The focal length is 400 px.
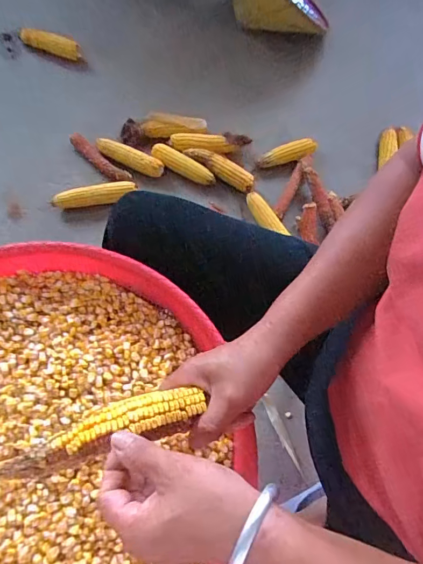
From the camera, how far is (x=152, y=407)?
1.099 ft

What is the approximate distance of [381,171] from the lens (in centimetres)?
38.5

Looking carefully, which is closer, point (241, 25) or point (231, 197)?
point (231, 197)

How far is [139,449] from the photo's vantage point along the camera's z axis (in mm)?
296

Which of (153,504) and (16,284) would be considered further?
(16,284)

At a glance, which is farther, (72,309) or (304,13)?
(304,13)

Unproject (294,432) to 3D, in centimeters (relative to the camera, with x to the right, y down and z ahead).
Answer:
(16.7, 30.4, 81.2)

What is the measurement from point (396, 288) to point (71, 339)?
355mm

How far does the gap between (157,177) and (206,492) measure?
0.91 meters

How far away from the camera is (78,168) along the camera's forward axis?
1120 mm

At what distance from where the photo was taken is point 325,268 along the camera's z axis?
1.218ft

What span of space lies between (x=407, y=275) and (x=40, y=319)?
40.8cm

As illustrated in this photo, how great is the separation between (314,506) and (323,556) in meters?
0.51

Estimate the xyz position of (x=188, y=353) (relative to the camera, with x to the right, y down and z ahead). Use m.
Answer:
(-0.027, 0.084, 0.470)

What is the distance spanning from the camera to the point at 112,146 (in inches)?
41.54

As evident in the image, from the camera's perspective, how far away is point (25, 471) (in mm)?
314

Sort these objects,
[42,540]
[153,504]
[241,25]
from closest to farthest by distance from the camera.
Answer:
[153,504] → [42,540] → [241,25]

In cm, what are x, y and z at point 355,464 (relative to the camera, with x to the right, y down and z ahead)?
(13.1, 16.6, 36.5)

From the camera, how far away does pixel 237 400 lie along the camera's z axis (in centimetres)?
34.2

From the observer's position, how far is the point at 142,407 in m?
0.34

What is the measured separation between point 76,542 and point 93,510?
0.03 m

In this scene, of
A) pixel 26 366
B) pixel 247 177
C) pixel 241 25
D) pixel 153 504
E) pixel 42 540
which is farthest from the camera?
pixel 241 25

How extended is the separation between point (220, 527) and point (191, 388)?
0.418 feet
